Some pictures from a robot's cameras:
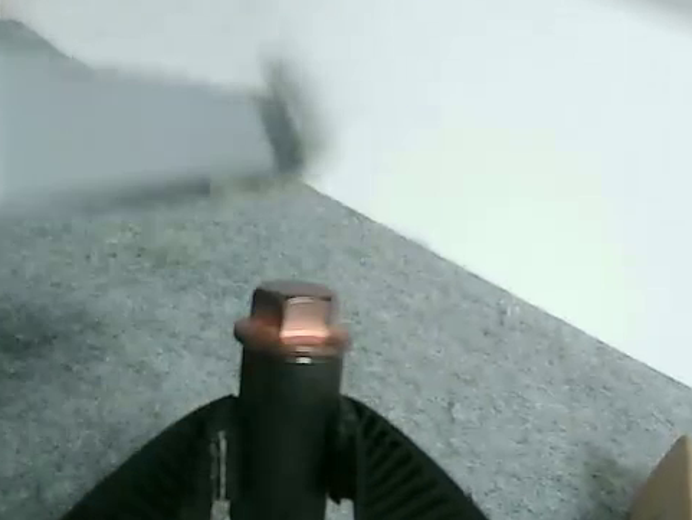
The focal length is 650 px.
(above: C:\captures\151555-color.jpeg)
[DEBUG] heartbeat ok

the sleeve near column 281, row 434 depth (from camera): 11 cm.
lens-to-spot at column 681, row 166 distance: 41 cm.
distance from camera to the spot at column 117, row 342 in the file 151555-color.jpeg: 31 cm.
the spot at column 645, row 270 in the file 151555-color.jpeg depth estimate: 44 cm.
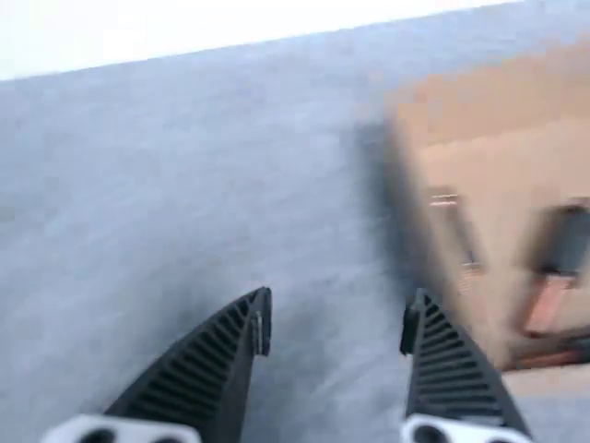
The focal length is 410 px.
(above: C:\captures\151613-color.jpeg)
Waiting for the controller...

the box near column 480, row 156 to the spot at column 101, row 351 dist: 24 cm.
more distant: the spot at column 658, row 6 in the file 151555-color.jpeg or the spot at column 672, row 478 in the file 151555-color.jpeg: The spot at column 658, row 6 in the file 151555-color.jpeg.
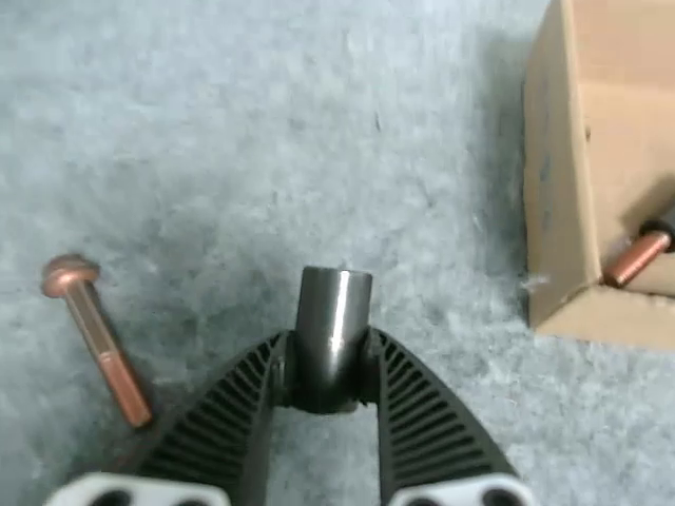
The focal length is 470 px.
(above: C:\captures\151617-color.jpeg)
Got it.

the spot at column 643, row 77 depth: 25 cm.
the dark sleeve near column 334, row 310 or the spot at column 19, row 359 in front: The dark sleeve near column 334, row 310.
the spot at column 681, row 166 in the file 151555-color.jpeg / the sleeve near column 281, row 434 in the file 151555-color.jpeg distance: 38 cm.
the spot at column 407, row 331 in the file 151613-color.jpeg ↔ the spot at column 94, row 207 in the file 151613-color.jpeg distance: 25 cm.
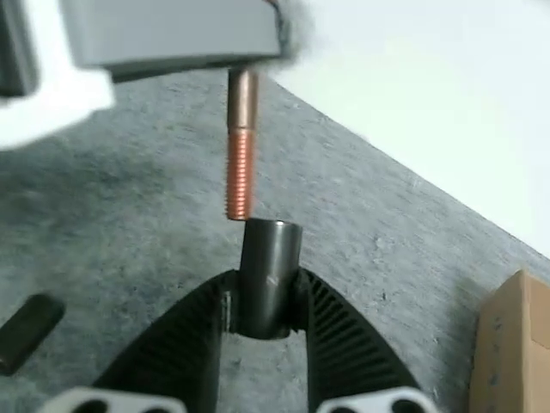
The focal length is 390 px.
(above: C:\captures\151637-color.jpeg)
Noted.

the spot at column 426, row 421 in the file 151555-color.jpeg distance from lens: 33 cm.
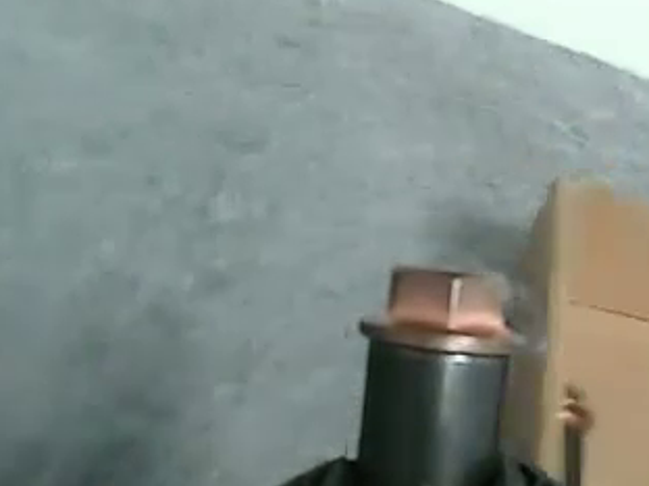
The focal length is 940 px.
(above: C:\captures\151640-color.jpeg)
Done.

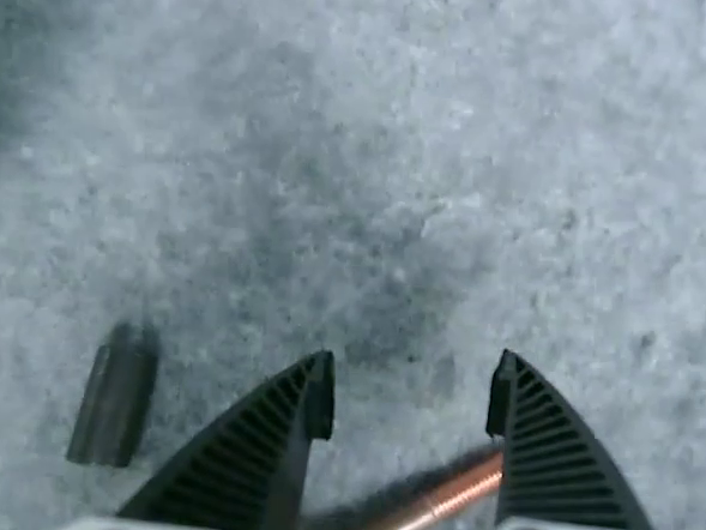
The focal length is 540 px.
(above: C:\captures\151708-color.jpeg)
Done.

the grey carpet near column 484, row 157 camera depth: 19 cm.
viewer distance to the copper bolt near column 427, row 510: 15 cm.
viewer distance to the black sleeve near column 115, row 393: 17 cm.
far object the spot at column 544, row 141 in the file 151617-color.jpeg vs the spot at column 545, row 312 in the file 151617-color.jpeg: The spot at column 544, row 141 in the file 151617-color.jpeg.
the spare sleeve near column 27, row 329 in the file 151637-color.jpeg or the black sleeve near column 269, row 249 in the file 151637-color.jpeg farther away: The spare sleeve.
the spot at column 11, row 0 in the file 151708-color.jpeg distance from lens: 23 cm.
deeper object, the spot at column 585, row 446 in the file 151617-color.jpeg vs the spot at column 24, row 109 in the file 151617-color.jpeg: The spot at column 24, row 109 in the file 151617-color.jpeg.
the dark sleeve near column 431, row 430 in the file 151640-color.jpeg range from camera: 12 cm.
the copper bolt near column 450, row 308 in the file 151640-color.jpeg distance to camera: 12 cm.
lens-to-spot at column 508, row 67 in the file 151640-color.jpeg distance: 40 cm.
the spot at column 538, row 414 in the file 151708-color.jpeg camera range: 10 cm.
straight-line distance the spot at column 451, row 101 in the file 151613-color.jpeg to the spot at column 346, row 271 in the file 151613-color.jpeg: 11 cm.
